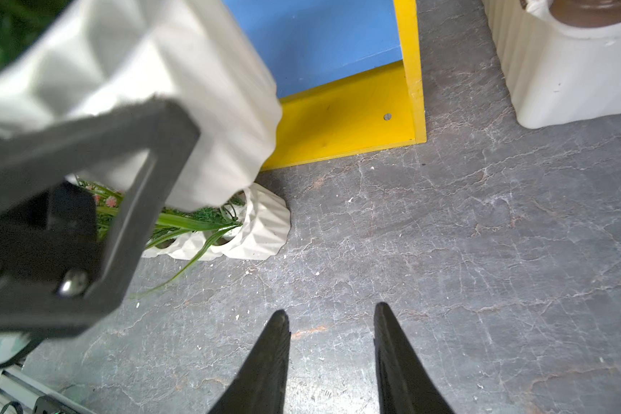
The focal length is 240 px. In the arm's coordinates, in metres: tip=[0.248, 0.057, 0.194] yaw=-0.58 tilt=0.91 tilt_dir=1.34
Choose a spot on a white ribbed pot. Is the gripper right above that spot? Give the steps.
White ribbed pot: at (154, 56)
Spot straight below the gripper: (397, 306)
Gap right in the picture ≈ -0.030 m
Gap up in the picture ≈ 0.076 m
Picture right, in the arm's axes = (cos(yaw), sin(yaw)) = (cos(-0.58), sin(-0.58)) = (0.836, -0.548)
Picture up, in the arm's axes = (-sin(yaw), cos(yaw)) = (0.548, 0.836)
Move = gap right × picture right + gap up × picture up = -0.030 × (0.836, -0.548) + 0.076 × (0.548, 0.836) = (0.017, 0.080) m
Target = tip + move = (0.248, 0.057) + (0.017, 0.080) = (0.265, 0.137) m
Length of the move = √(0.017² + 0.080²) = 0.082 m
Lined up (within 0.02 m)? 0.082 ≥ 0.02, so no
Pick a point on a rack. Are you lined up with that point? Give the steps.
Rack: at (345, 120)
Spot straight below the gripper: (397, 306)
Gap right in the picture ≈ -0.047 m
Gap up in the picture ≈ 0.219 m
Picture right, in the arm's axes = (cos(yaw), sin(yaw)) = (cos(-0.58), sin(-0.58)) = (0.836, -0.548)
Picture up, in the arm's axes = (-sin(yaw), cos(yaw)) = (0.548, 0.836)
Move = gap right × picture right + gap up × picture up = -0.047 × (0.836, -0.548) + 0.219 × (0.548, 0.836) = (0.081, 0.209) m
Target = tip + move = (0.248, 0.057) + (0.081, 0.209) = (0.329, 0.266) m
Length of the move = √(0.081² + 0.209²) = 0.224 m
Lined up (within 0.02 m)? 0.224 ≥ 0.02, so no
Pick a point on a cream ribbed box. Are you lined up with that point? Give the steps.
Cream ribbed box: at (584, 68)
Spot straight below the gripper: (397, 306)
Gap right in the picture ≈ 0.153 m
Gap up in the picture ≈ 0.148 m
Picture right, in the arm's axes = (cos(yaw), sin(yaw)) = (cos(-0.58), sin(-0.58)) = (0.836, -0.548)
Picture up, in the arm's axes = (-sin(yaw), cos(yaw)) = (0.548, 0.836)
Move = gap right × picture right + gap up × picture up = 0.153 × (0.836, -0.548) + 0.148 × (0.548, 0.836) = (0.209, 0.040) m
Target = tip + move = (0.248, 0.057) + (0.209, 0.040) = (0.457, 0.097) m
Length of the move = √(0.209² + 0.040²) = 0.213 m
Lined up (within 0.02 m)? 0.213 ≥ 0.02, so no
